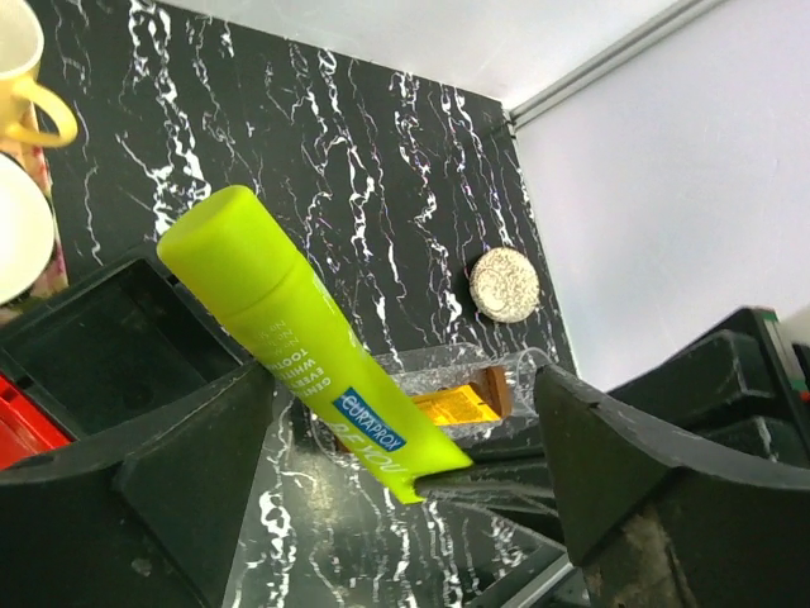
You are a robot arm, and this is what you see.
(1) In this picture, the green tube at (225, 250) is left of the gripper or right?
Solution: Hmm, left.
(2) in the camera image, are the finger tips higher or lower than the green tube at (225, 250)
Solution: In the camera image, the finger tips appear lower than the green tube at (225, 250).
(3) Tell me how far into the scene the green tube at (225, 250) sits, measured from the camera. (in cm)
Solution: Depth: 11.2 centimeters.
